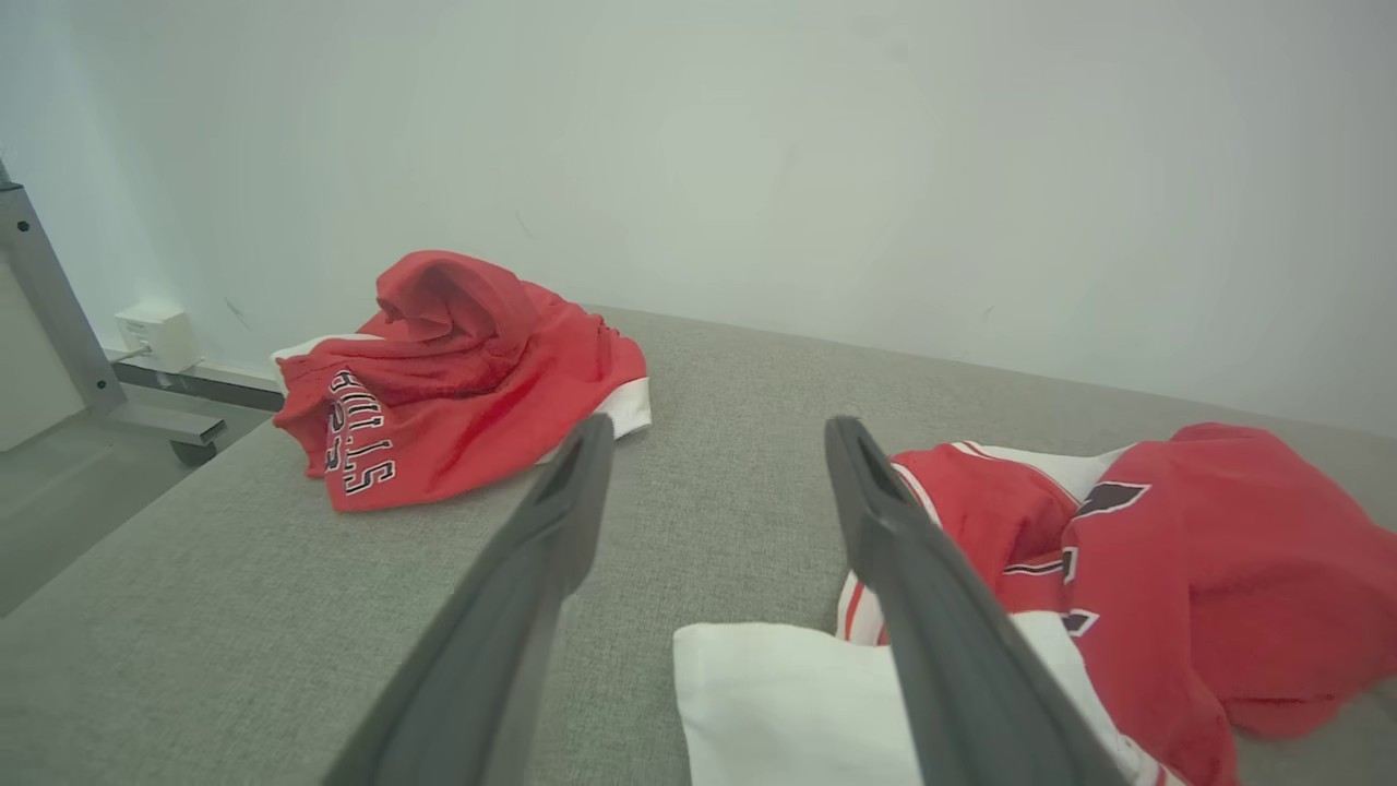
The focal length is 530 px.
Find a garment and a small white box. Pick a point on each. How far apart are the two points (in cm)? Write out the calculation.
Garment: pixel (439, 400), depth ≈ 26.9 cm
Small white box: pixel (153, 323), depth ≈ 76.6 cm
Difference in the image plane ≈ 71.0 cm
Depth difference = 76.6 - 26.9 = 49.7 cm
Total distance = √(difference in the image plane² + depth difference²) = √(71.0² + 49.7²) = 86.7 cm
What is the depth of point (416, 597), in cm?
22.3
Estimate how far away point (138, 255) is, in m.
0.743
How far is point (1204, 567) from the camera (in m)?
0.215
